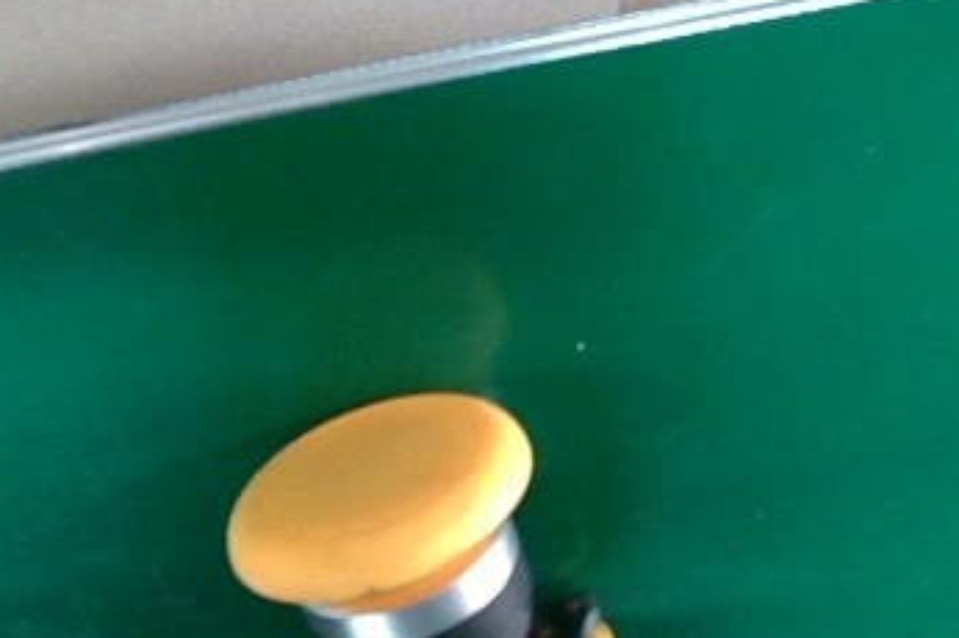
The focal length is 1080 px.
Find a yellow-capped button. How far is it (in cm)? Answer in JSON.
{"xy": [381, 500], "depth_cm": 13.2}
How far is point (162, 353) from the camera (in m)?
0.14
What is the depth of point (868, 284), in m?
0.14
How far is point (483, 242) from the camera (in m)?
0.14
